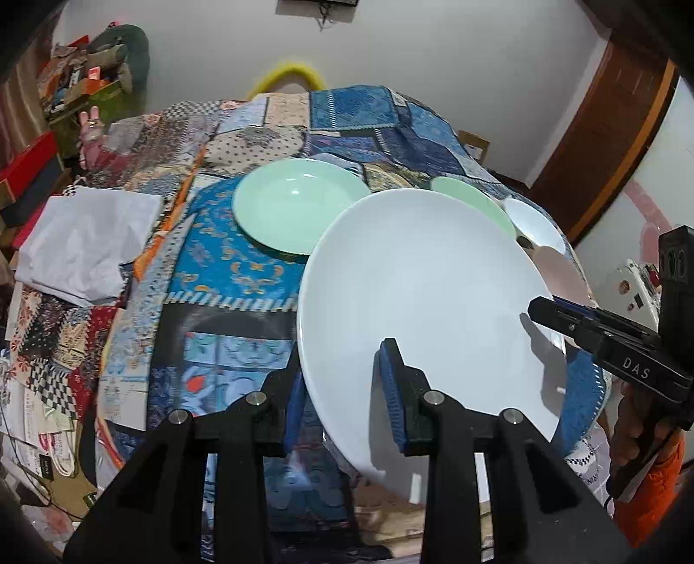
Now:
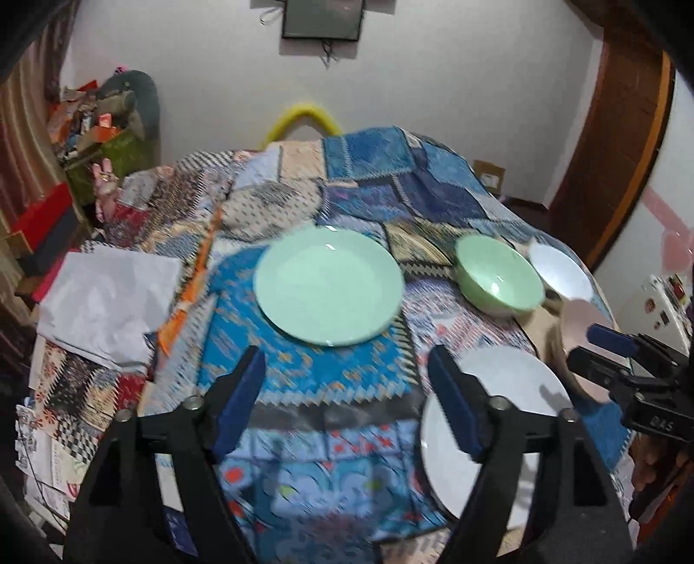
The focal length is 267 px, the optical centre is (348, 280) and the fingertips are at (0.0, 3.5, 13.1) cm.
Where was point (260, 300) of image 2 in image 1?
[238, 216]
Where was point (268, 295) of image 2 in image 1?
[245, 212]
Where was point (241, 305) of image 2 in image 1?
[218, 221]
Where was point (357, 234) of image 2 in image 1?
[335, 166]
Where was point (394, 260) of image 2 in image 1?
[369, 189]
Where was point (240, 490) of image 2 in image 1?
[200, 400]
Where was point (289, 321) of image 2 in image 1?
[264, 233]
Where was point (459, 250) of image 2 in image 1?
[433, 187]
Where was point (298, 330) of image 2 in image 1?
[272, 242]
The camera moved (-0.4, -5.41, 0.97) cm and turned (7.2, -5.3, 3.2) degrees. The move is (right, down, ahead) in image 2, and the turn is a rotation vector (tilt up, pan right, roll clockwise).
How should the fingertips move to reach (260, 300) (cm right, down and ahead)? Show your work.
Same point in image 1: (238, 216)
Lens distortion: too large to triangulate
Estimated depth: about 28.7 cm
Right of the camera: about -9.7 cm
Down from the camera: about 2.2 cm
Offset = (right, down, depth) - fingertips = (-9.7, 2.2, 28.7) - (0.0, 3.5, 13.1) = (-9.7, -1.3, 15.6) cm
Would closing now pinch that exact spot? no
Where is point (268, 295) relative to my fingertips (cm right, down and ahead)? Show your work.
Same point in image 1: (245, 212)
Lens distortion: too large to triangulate
Estimated depth: about 29.8 cm
Right of the camera: about -9.2 cm
Down from the camera: about 1.8 cm
Offset = (right, down, depth) - fingertips = (-9.2, 1.8, 29.8) - (0.0, 3.5, 13.1) = (-9.2, -1.7, 16.7) cm
Would closing now pinch that exact spot? no
